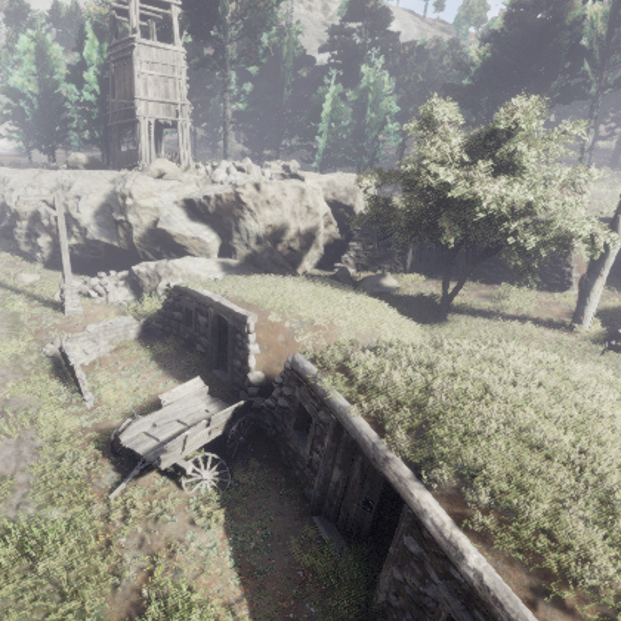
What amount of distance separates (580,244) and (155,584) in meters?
20.2

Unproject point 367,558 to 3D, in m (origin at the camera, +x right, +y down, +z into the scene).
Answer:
(1.06, 4.74, 8.85)

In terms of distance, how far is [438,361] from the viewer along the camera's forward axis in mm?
10642

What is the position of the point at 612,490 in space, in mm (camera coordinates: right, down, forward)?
(4138, 2531, 6984)

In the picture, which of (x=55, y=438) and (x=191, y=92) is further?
(x=191, y=92)

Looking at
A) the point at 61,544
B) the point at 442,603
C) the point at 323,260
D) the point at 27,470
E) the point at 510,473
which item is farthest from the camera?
the point at 323,260

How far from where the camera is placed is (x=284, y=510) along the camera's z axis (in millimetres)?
10205

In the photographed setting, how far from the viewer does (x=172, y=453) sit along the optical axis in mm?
9895

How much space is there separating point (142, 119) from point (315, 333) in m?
19.8

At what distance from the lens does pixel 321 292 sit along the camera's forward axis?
16368mm

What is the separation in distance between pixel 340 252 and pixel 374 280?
5.14 m

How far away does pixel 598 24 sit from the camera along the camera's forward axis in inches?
1060

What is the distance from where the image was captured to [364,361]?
34.8 feet

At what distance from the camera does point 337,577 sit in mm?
8134

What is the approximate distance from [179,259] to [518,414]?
1598 cm

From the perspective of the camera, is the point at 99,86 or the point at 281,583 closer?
the point at 281,583

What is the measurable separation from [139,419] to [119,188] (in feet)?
47.5

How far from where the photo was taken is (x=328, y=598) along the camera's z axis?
328 inches

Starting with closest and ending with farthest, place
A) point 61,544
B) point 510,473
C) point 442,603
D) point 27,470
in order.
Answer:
point 442,603, point 510,473, point 61,544, point 27,470

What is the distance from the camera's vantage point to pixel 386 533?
989cm

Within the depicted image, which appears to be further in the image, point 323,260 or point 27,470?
point 323,260

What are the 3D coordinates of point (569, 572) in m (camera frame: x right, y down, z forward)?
(3.08, 3.18, 5.89)

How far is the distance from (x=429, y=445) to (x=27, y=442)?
9476 mm
